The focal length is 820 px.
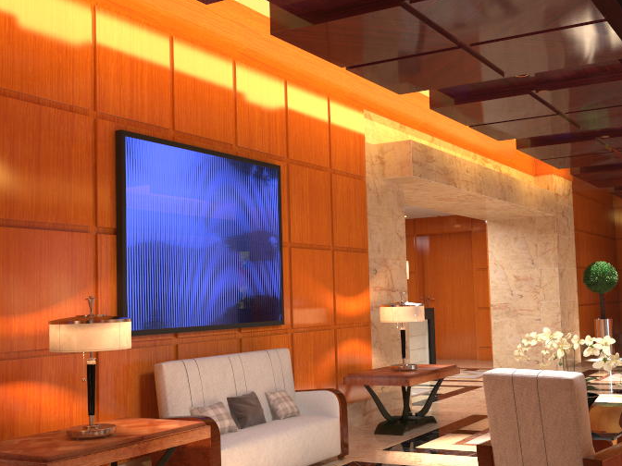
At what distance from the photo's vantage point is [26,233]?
517 centimetres

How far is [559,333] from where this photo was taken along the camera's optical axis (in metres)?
5.44

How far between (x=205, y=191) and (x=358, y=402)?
328 cm

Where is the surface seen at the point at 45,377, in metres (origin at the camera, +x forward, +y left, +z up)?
(5.22, 1.66, -0.91)

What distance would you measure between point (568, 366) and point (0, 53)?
476 inches

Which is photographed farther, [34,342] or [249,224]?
[249,224]

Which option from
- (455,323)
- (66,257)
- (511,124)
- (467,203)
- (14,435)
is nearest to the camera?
(14,435)

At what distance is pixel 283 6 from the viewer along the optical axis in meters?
5.69

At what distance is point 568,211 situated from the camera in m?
15.4

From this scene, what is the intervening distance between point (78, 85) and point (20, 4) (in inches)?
24.6

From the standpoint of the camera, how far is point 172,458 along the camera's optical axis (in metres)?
5.56

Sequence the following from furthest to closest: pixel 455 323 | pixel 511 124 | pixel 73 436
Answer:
pixel 455 323, pixel 511 124, pixel 73 436

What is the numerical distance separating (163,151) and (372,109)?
3751 mm

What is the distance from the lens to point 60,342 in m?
4.60

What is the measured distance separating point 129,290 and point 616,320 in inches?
668

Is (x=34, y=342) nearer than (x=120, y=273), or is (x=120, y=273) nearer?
(x=34, y=342)

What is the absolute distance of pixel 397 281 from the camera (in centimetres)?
970

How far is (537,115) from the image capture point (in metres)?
8.83

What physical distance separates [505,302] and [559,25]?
382 inches

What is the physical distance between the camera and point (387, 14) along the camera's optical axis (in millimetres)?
5607

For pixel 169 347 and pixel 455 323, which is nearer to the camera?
pixel 169 347

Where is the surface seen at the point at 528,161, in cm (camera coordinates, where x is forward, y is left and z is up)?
(1453, -389, 129)

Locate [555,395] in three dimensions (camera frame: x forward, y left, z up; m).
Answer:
(3.82, -1.16, -0.77)
